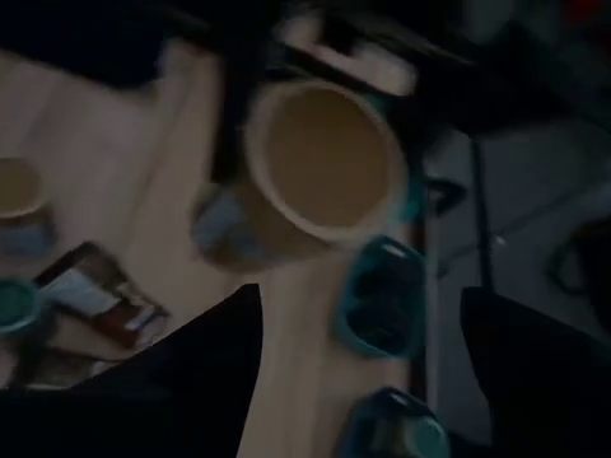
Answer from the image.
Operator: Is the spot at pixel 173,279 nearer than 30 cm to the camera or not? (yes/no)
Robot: no
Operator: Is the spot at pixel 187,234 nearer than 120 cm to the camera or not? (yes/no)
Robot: yes
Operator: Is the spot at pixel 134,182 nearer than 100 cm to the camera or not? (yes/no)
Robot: yes
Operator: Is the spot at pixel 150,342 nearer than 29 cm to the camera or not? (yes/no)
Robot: no
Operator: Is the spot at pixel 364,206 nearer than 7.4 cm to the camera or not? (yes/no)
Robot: no
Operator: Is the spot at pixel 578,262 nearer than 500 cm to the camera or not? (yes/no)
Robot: yes
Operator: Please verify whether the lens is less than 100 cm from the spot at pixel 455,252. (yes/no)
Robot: no
